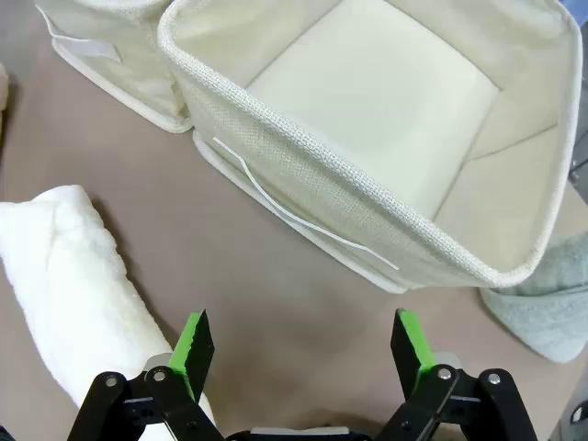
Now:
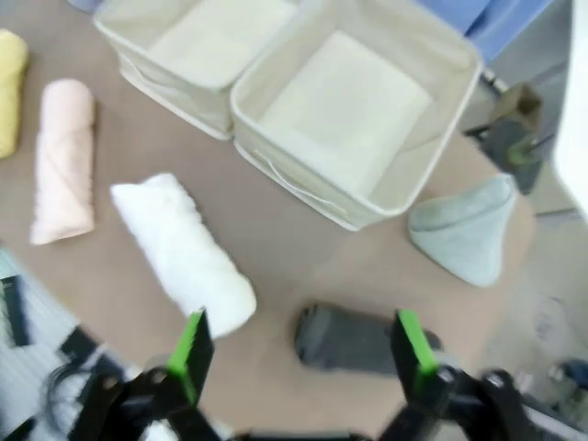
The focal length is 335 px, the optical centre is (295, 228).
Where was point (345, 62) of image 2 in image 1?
[375, 29]
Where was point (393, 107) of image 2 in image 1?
[448, 94]
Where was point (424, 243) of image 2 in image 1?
[511, 311]
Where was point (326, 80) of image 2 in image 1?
[348, 49]
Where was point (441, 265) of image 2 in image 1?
[521, 337]
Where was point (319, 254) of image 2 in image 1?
[337, 335]
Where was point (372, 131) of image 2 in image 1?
[422, 128]
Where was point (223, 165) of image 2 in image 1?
[174, 176]
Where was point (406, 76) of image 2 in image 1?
[460, 56]
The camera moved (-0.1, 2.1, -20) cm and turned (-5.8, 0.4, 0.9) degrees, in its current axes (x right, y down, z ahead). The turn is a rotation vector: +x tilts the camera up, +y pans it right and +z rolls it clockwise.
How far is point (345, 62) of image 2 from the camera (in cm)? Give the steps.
Same point in image 1: (375, 29)
Lens distortion: too large to triangulate
Estimated depth ≈ 47.9 cm
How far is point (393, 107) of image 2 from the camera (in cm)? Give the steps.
Same point in image 1: (448, 94)
Lens distortion: too large to triangulate
Estimated depth ≈ 48.5 cm
